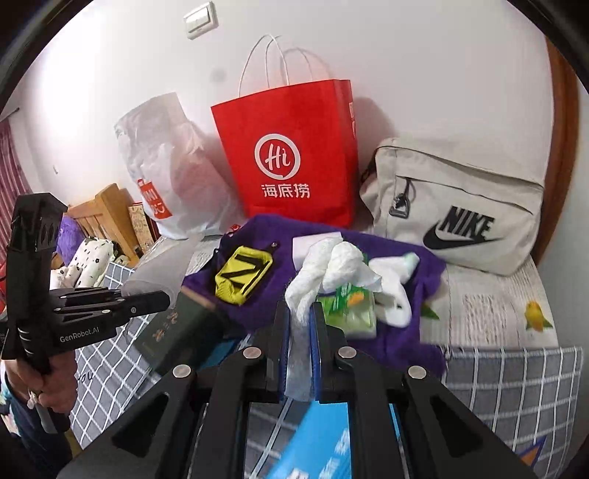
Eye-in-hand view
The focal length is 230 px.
1. How far is the crumpled white tissue at (331, 265) from where the picture was taken? In meters, please.
0.122
2. How far into the scene is the white sock at (394, 291), counting from the camera? In meters, please.
0.243
3. From this vantage point, how far off is the yellow pouch at (243, 273)? In meters, please.
0.357
4. Give me the depth of the purple towel at (401, 342). In meters, please.
0.226
5. What's the z-distance of pixel (214, 200) from the camera? In meters, please.
0.445
